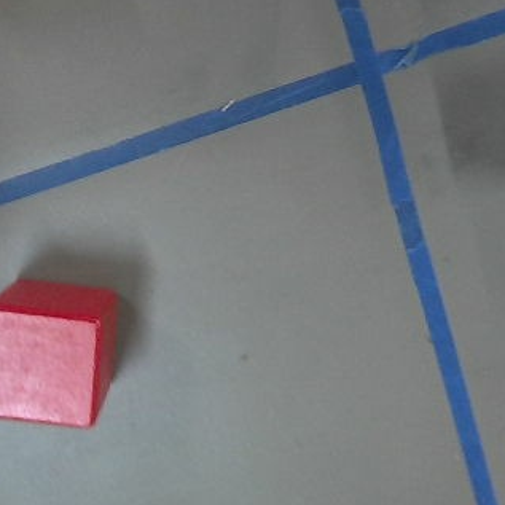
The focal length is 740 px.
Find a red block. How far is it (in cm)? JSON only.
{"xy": [48, 330], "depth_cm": 30.1}
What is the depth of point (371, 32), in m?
0.323
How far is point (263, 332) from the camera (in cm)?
35.5
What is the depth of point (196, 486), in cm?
37.3
